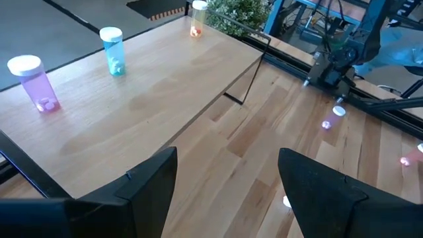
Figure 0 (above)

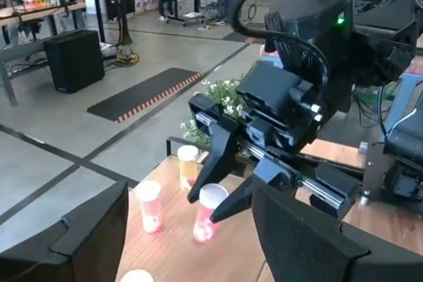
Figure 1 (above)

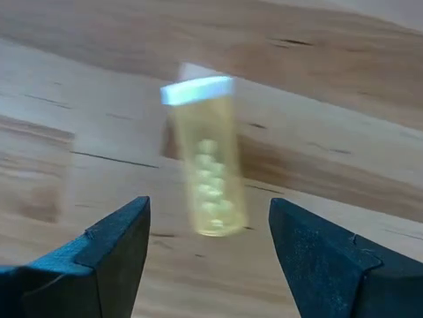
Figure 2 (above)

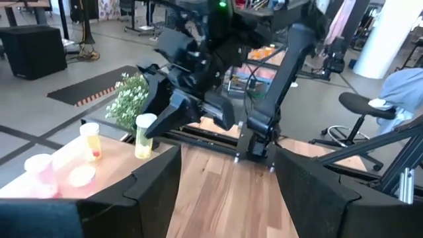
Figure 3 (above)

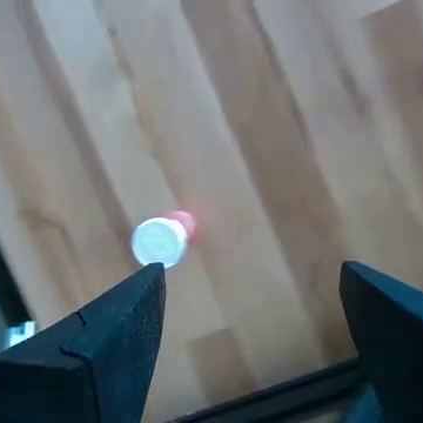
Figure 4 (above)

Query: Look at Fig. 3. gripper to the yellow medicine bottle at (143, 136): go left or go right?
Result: Left
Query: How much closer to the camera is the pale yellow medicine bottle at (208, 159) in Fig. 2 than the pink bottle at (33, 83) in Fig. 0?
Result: 9.1 centimetres
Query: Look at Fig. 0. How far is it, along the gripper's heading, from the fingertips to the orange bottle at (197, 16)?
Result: Approx. 34.5 centimetres
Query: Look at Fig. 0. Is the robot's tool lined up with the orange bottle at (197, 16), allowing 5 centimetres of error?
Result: No
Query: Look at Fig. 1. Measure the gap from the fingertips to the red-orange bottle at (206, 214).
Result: Approx. 17.1 centimetres
